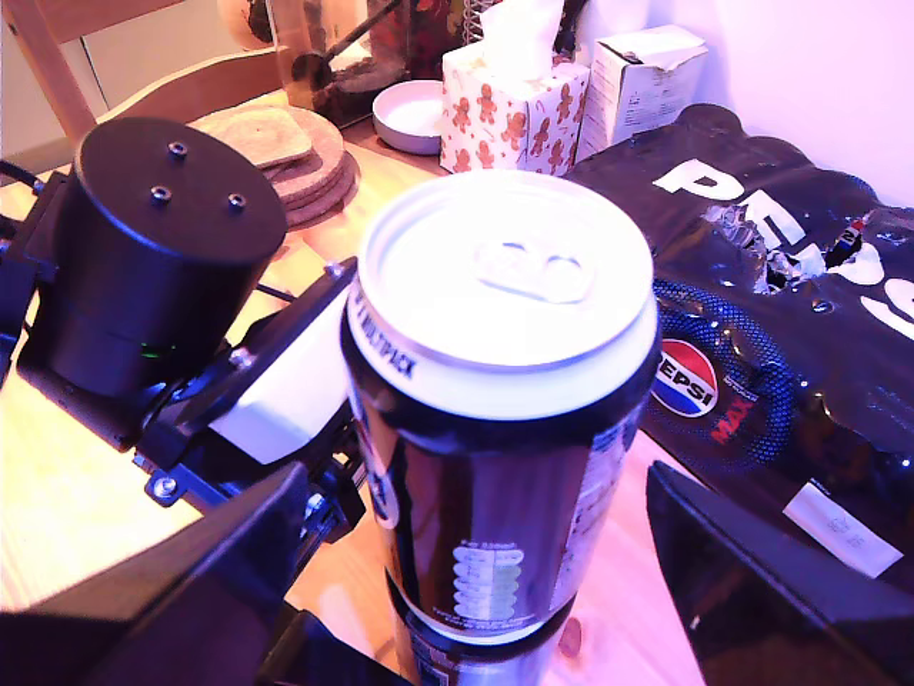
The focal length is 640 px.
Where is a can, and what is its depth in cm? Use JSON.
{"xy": [500, 327], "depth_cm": 11.3}
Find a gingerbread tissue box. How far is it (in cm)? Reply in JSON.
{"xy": [503, 122], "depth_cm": 63.0}
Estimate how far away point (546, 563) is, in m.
0.150
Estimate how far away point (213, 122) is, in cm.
69.3
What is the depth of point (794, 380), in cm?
39.5
